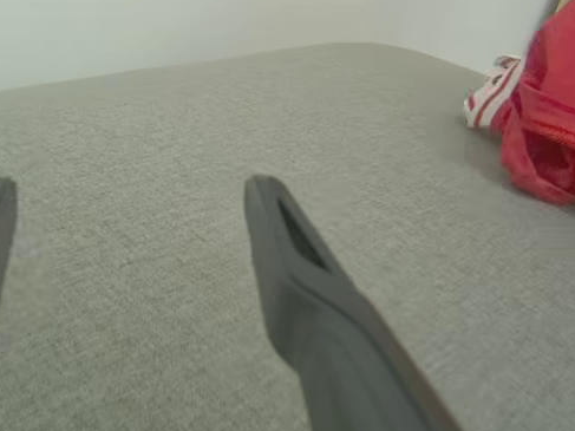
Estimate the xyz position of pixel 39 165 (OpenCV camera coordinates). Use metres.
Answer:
(-0.104, -0.020, 0.230)

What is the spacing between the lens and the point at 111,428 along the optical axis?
0.136 meters

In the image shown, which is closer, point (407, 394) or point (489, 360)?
point (407, 394)

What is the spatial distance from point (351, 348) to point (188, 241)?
0.435 ft

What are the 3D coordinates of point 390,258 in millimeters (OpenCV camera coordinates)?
(36, 15, 238)

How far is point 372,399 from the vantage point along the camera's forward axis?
77 mm

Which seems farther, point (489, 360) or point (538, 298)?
point (538, 298)

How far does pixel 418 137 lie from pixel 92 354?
263 mm

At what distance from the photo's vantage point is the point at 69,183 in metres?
0.220

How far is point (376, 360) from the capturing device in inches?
3.16

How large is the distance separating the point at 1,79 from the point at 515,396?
30.8cm

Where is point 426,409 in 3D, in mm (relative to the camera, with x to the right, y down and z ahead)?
(15, 22, 75)

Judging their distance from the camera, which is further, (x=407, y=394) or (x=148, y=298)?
(x=148, y=298)

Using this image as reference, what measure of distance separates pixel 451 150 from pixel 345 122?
0.195 ft

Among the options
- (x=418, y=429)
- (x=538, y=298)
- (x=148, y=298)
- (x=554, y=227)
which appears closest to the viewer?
(x=418, y=429)

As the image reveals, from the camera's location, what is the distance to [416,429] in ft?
0.242

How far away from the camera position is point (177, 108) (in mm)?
324

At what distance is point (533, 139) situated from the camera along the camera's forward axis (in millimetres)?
328

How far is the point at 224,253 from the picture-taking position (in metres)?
0.207

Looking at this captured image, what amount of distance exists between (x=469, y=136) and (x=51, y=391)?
31.6 cm

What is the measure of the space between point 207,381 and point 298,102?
25.1 cm

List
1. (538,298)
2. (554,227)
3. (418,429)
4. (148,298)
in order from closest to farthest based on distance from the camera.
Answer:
(418,429) → (148,298) → (538,298) → (554,227)

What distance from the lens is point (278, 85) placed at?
1.305ft
